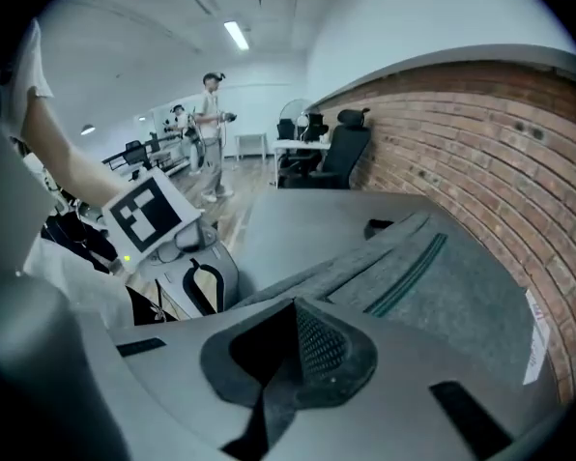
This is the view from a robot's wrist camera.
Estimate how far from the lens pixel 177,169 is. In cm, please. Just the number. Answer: 305.3
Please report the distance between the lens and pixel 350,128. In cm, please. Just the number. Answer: 102.6
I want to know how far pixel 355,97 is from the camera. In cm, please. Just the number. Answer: 107.2
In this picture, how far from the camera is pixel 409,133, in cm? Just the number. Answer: 58.7
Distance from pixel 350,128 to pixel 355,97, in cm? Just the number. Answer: 50.0
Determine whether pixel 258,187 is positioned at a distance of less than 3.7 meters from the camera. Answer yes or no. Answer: yes
